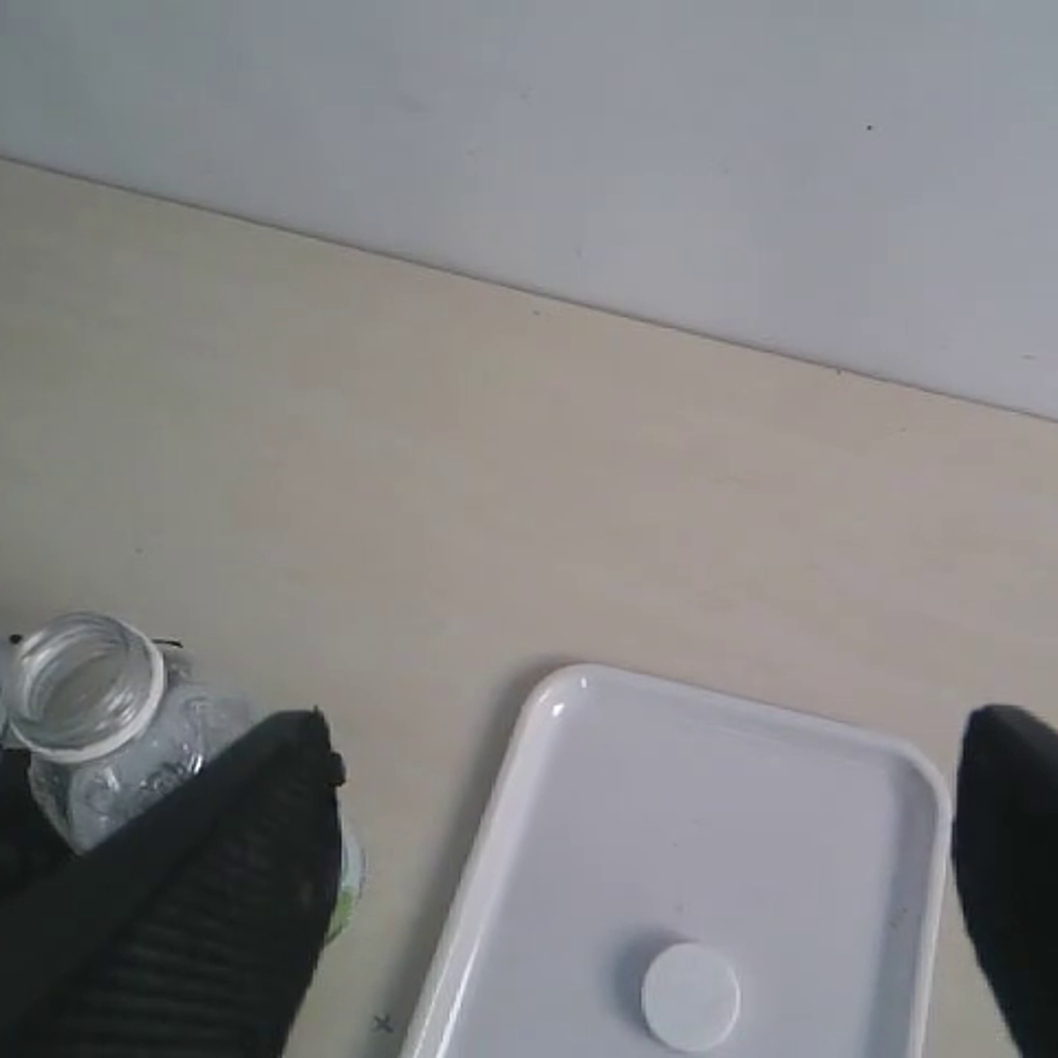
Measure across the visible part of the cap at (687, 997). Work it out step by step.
Real size: about 3.9 cm
Edges: (642, 997), (739, 997)
Size in pixels = 739 - 642 = 97 px
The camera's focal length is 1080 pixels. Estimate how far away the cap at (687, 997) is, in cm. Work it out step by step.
Distance from the camera = focal length * real size / size in pixels = 1080 * 3.9 / 97 = 43.4 cm
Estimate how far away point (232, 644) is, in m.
0.555
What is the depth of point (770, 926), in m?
0.461
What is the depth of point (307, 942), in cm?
11.0
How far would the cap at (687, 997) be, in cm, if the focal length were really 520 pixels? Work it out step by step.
Distance from the camera = focal length * real size / size in pixels = 520 * 3.9 / 97 = 20.9 cm
